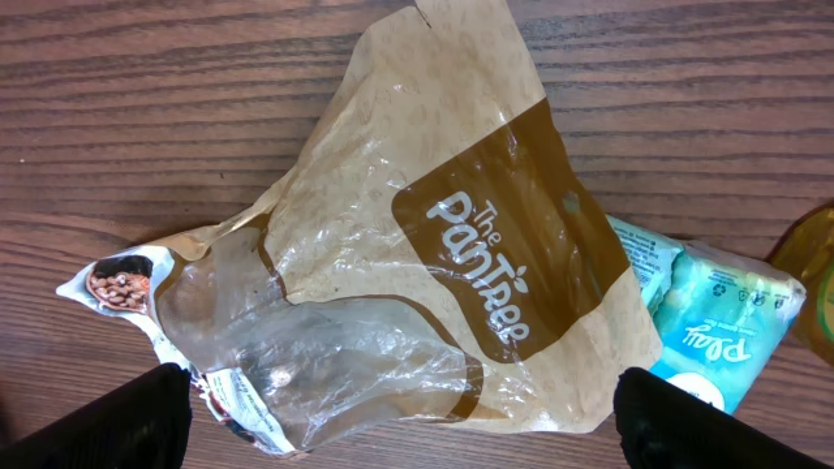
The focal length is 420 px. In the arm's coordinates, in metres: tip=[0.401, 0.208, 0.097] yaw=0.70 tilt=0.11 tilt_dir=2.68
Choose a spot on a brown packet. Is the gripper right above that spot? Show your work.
Brown packet: at (412, 292)
Spot straight below the gripper: (419, 293)
Offset right in the image ≈ -0.003 m
Offset up in the image ≈ 0.000 m
Image right, in the arm's axes = (cos(yaw), sin(yaw)) = (cos(0.70), sin(0.70)) = (0.765, 0.644)
Image up, in the arm's axes = (-sin(yaw), cos(yaw)) = (-0.644, 0.765)
Move = offset right * image right + offset up * image up = -0.003 * (0.765, 0.644) + 0.000 * (-0.644, 0.765) = (-0.002, -0.002) m
New position = tip + move = (0.401, 0.208) + (-0.002, -0.002) = (0.399, 0.206) m
Distance to move = sqrt((-0.002)^2 + (-0.002)^2) = 0.003 m
Lined up (within 0.02 m)? 0.003 < 0.02, so yes
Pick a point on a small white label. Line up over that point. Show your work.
Small white label: at (236, 396)
Spot straight below the gripper: (419, 293)
Offset right in the image ≈ -0.082 m
Offset up in the image ≈ -0.067 m
Image right, in the arm's axes = (cos(yaw), sin(yaw)) = (cos(0.70), sin(0.70)) = (0.765, 0.644)
Image up, in the arm's axes = (-sin(yaw), cos(yaw)) = (-0.644, 0.765)
Move = offset right * image right + offset up * image up = -0.082 * (0.765, 0.644) + (-0.067) * (-0.644, 0.765) = (-0.020, -0.104) m
New position = tip + move = (0.401, 0.208) + (-0.020, -0.104) = (0.381, 0.104) m
Distance to move = sqrt((-0.020)^2 + (-0.104)^2) = 0.106 m
Lined up before the move (within 0.02 m)? 0.106 >= 0.02, so no
